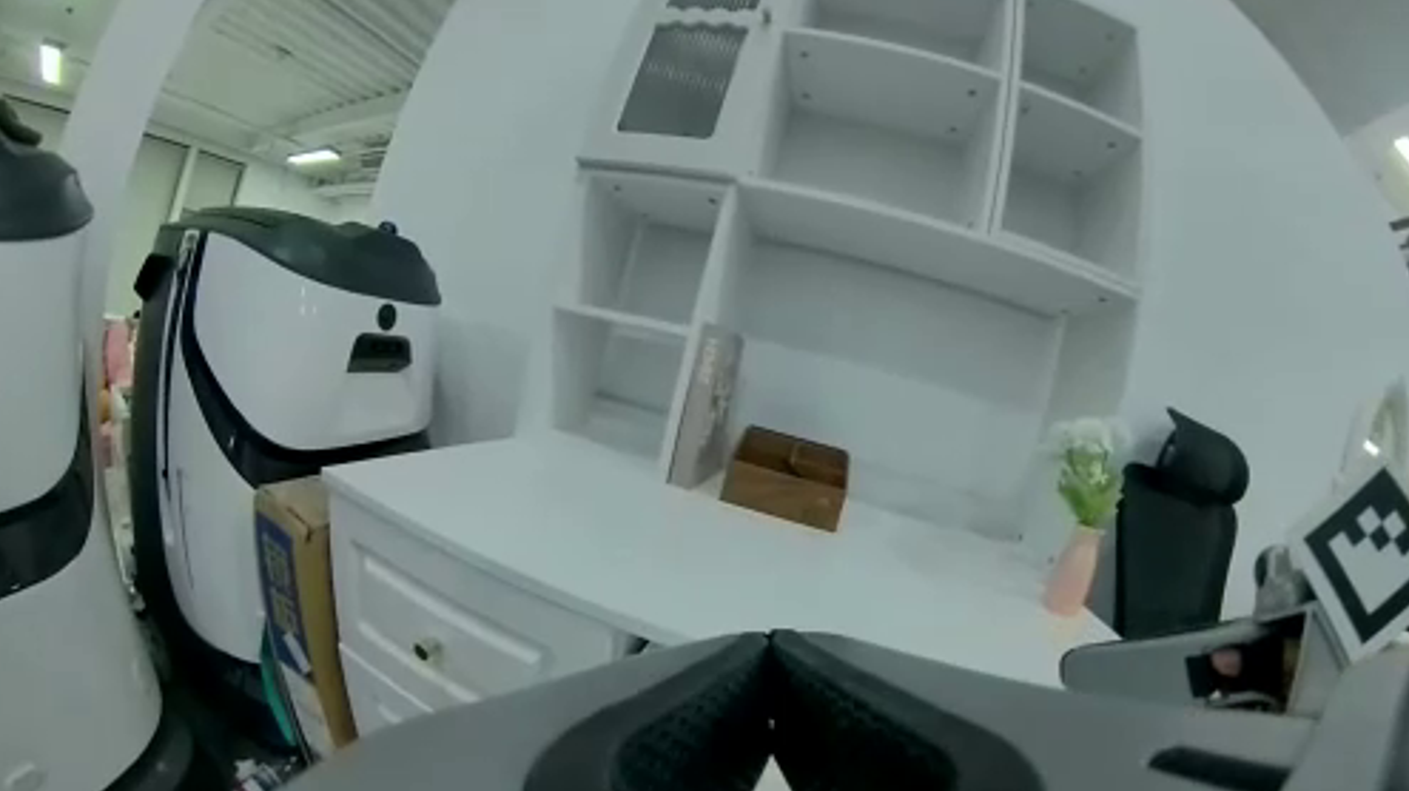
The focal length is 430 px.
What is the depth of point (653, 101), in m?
0.606
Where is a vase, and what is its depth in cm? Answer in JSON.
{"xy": [1080, 550], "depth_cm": 51.4}
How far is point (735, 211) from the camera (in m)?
0.644
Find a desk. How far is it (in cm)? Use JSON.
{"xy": [630, 544], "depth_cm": 44.1}
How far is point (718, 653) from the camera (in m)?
0.095
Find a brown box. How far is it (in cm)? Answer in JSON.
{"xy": [789, 476], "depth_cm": 65.8}
